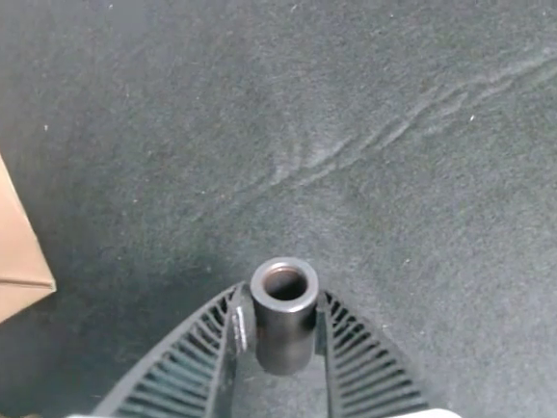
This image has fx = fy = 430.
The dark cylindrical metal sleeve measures 1.7 centimeters across.
